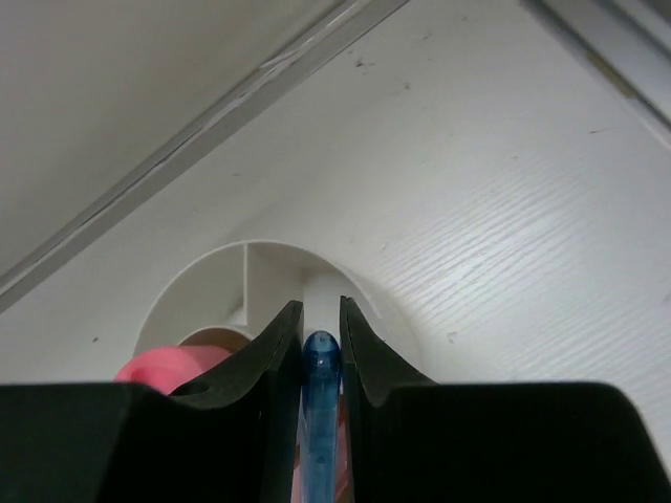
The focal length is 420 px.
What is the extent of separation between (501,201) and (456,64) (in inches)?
4.25

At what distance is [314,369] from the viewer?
0.374 feet

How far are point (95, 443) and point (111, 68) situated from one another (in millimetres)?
348

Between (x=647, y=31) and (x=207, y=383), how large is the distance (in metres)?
0.344

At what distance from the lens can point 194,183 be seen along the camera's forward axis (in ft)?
1.164

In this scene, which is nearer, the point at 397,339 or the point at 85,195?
the point at 397,339

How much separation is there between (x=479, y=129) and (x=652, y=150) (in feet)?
0.327

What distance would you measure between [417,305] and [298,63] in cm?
23.0

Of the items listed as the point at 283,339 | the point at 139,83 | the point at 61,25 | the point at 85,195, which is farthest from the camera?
the point at 85,195

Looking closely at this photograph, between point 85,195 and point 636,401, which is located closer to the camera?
point 636,401

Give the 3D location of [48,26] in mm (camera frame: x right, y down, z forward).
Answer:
(-184, -145, 262)

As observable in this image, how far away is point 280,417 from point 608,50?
1.056 ft

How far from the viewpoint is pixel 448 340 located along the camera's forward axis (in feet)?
0.846

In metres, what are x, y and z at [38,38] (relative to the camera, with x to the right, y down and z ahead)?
(-0.193, -0.140, 0.264)

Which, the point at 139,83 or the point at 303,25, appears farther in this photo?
the point at 303,25

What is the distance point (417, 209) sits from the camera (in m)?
0.282

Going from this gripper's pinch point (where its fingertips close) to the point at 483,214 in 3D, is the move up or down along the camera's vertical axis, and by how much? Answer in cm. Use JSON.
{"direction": "up", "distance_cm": 4.5}

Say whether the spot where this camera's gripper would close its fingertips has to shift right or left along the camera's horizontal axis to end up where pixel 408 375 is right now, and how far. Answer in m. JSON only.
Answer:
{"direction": "right", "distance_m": 0.019}

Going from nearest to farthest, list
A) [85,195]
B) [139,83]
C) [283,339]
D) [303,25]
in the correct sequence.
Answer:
1. [283,339]
2. [139,83]
3. [303,25]
4. [85,195]

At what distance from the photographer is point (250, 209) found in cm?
32.9

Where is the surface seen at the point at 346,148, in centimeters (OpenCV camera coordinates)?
(0.7, -8.0, 31.0)

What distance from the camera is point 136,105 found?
0.343 meters

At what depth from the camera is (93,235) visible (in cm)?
39.4

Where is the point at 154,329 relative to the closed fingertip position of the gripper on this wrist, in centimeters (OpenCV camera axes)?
(-10.0, 2.4, 8.9)

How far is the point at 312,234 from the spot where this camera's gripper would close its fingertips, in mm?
160

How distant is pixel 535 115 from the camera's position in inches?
10.53

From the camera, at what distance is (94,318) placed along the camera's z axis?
364mm
